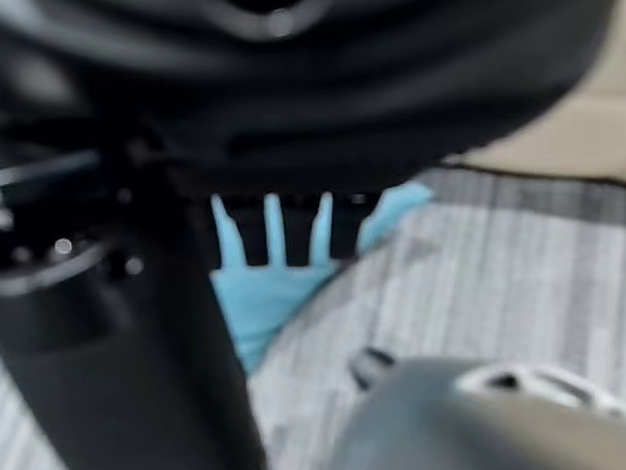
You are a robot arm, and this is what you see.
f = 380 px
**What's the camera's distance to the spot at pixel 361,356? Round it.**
0.60m.

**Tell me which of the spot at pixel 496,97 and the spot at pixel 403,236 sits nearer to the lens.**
the spot at pixel 496,97

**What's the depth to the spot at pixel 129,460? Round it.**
The depth is 0.06m.

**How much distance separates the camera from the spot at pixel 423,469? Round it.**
Somewhere near 0.12m.

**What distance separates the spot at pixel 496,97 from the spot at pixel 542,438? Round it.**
They're about 0.10m apart.

